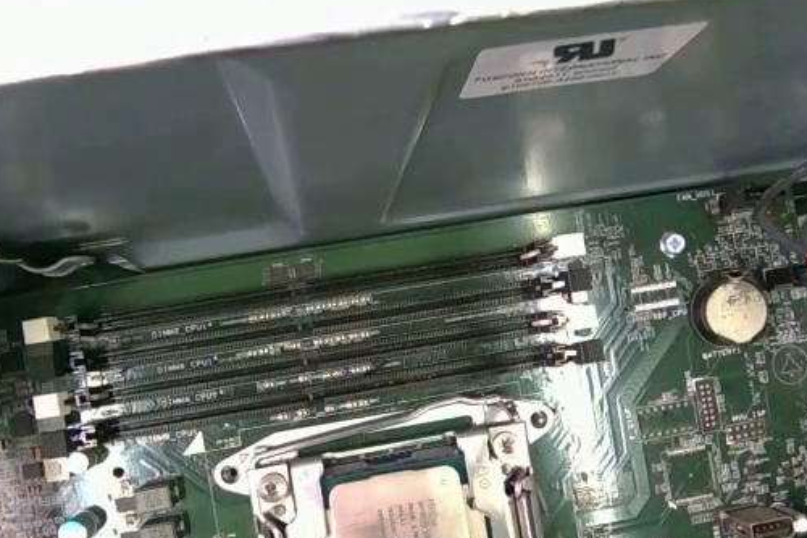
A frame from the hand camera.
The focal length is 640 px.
### With the gripper opened to 1 centimetre, will the round coin battery fit between the fingers? Reply YES or NO.
NO

